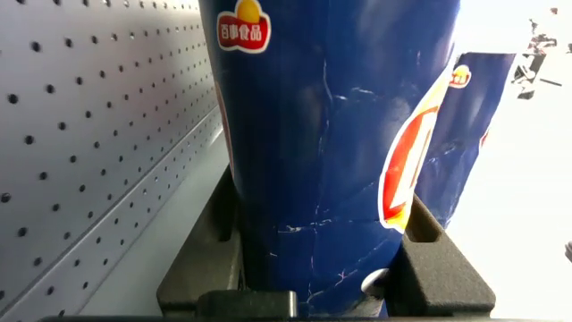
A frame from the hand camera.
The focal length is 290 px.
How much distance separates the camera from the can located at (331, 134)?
About 5.2 centimetres from the camera.
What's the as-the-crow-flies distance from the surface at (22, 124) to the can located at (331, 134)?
approx 23.5 centimetres
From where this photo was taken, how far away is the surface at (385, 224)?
Close to 6.4 centimetres.
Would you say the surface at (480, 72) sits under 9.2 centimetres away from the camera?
no
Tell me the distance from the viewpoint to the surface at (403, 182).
About 6.1 centimetres from the camera.
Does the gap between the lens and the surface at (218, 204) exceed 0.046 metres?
yes
